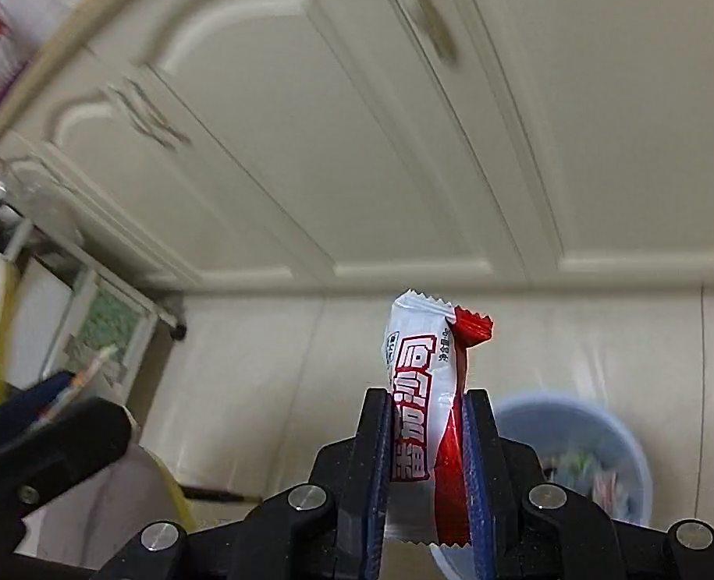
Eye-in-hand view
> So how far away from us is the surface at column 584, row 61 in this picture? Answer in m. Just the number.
0.39
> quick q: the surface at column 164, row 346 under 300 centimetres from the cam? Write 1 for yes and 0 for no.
1
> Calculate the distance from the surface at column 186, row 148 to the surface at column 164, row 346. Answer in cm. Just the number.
80
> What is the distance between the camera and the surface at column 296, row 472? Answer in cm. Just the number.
95
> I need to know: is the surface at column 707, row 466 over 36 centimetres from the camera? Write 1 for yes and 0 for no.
1
